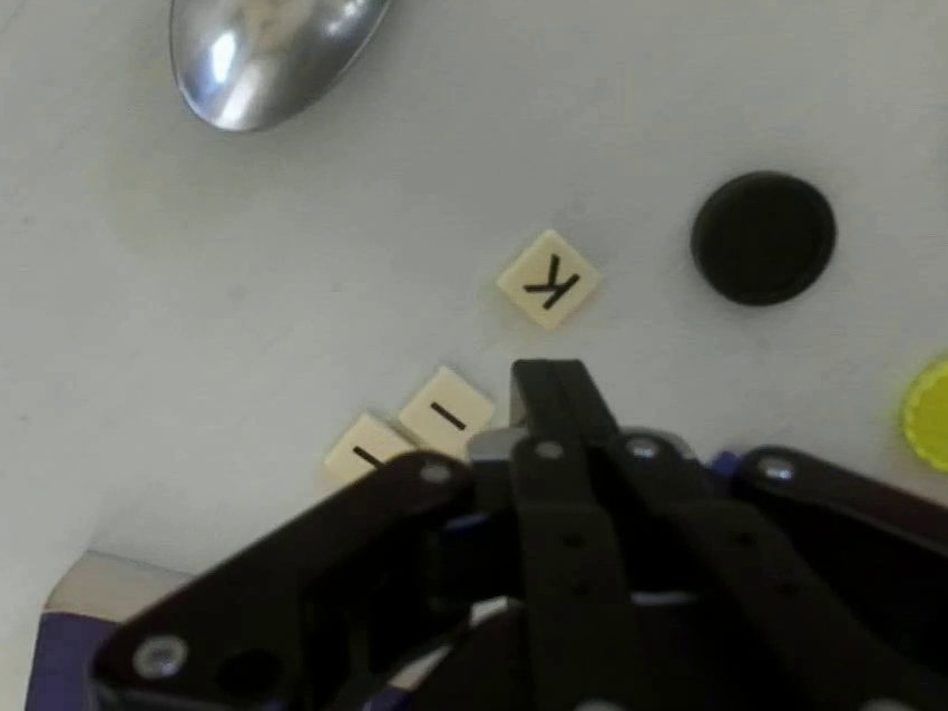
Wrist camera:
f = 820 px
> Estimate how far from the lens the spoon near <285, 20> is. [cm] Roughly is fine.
Approximately 16cm.
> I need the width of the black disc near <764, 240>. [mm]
Around 32mm across.
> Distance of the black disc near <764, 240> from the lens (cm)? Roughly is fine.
I'd say 19cm.
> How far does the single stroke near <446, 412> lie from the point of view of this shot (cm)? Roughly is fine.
It's about 21cm away.
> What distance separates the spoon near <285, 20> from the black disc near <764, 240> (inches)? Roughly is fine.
They're about 5in apart.
